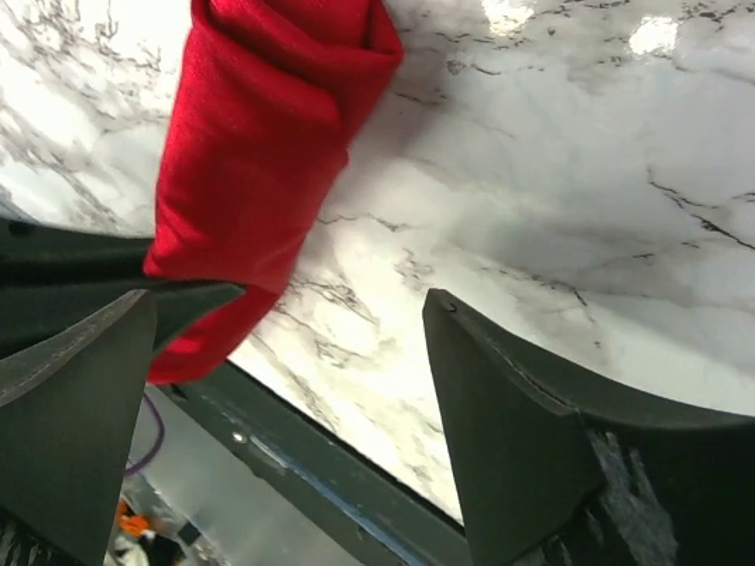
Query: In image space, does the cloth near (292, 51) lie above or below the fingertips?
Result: Above.
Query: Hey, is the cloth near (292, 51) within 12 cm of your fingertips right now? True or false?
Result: True.
